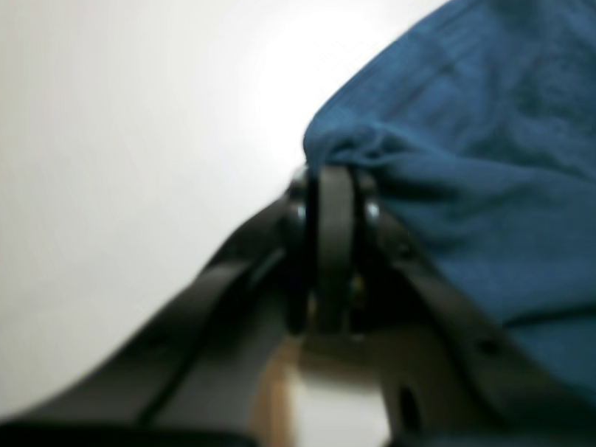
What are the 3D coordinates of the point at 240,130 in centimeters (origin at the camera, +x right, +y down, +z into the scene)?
(-2.5, -4.0, 17.5)

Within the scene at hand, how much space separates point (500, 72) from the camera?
167 millimetres

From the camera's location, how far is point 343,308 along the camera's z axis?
105 millimetres

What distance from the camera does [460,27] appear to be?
16.9cm

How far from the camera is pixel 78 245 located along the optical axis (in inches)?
6.38

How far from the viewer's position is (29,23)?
0.178 metres

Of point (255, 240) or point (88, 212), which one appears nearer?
point (255, 240)

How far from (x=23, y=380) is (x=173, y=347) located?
0.127 metres

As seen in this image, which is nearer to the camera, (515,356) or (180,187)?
(515,356)

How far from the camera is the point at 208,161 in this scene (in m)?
0.172

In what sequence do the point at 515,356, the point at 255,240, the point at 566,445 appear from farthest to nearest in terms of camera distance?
the point at 255,240
the point at 515,356
the point at 566,445

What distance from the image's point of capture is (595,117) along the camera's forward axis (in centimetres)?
16.5

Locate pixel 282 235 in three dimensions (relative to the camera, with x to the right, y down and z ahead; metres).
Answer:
(-0.003, 0.003, 0.093)

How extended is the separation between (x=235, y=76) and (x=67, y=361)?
0.436ft

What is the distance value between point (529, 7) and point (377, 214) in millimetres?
142

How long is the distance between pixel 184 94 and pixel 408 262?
0.136 metres

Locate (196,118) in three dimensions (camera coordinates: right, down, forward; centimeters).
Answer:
(-4.3, -4.5, 17.5)

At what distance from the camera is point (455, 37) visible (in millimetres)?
168

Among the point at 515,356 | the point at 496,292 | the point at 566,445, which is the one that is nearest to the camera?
the point at 566,445

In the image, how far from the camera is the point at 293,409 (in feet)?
0.507

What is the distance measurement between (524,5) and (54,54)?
20.6 centimetres

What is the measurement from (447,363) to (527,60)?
159 mm

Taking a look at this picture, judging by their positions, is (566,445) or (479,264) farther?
(479,264)
